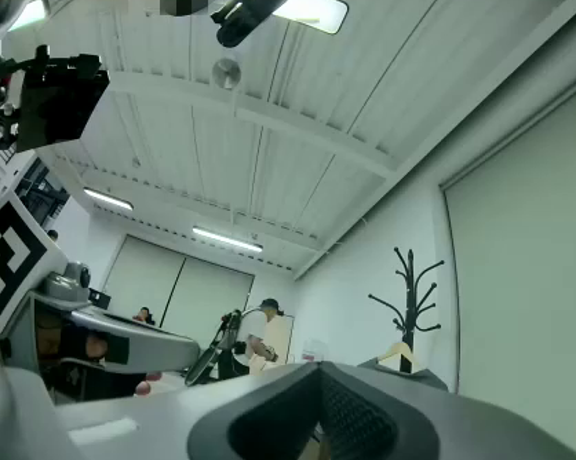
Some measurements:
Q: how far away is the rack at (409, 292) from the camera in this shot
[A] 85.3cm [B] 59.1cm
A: [A] 85.3cm
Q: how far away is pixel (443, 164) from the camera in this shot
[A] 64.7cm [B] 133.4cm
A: [B] 133.4cm
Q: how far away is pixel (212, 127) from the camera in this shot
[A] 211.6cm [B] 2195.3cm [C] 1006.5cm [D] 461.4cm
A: [A] 211.6cm
